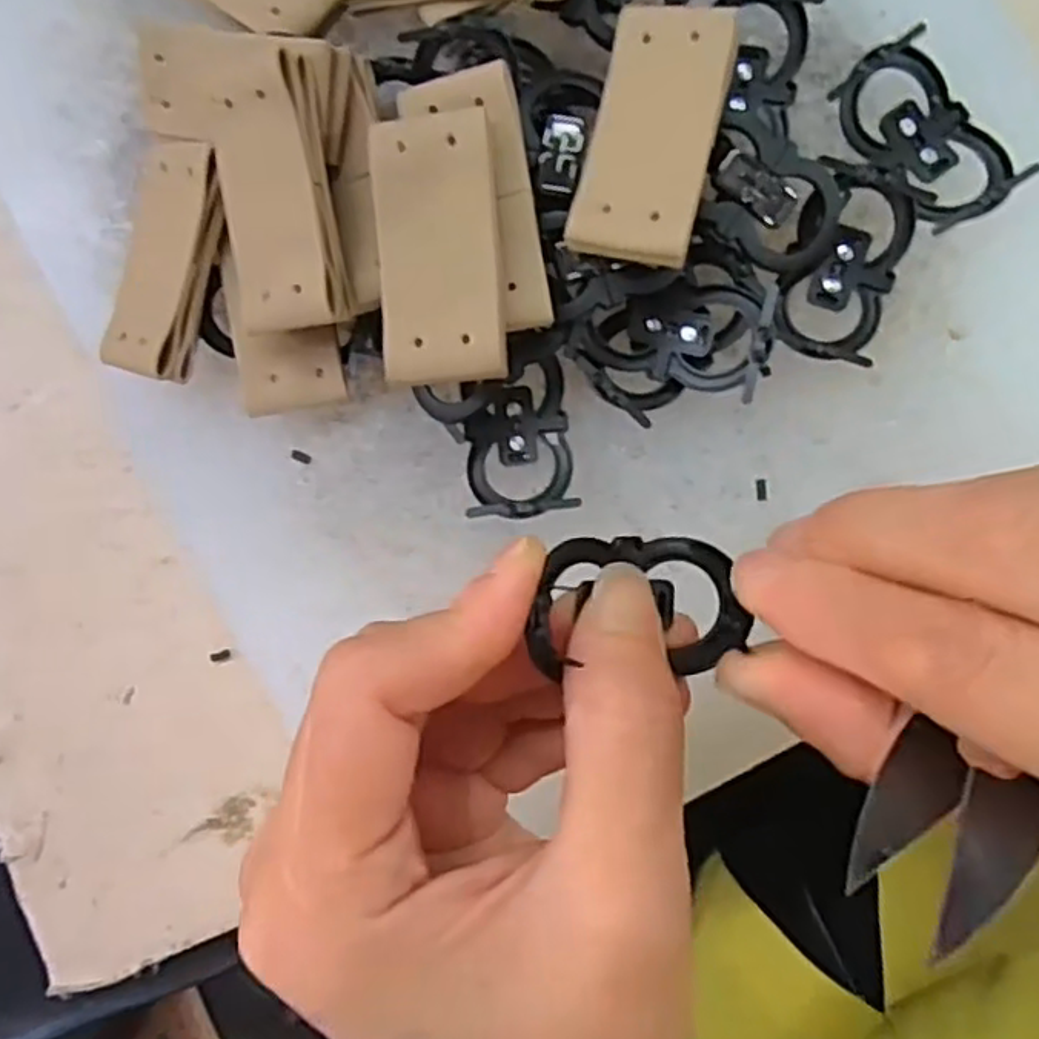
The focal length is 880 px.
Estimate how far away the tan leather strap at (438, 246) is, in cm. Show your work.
Opposite edges: (430, 113), (448, 383)
Actual span ≈ 6.2 cm
Span in the image = √((448 − 430)² + (383 − 113)²) = 271 px
Distance = focal length × actual span / span in the image = 880 × 6.2 / 271 = 20.1 cm
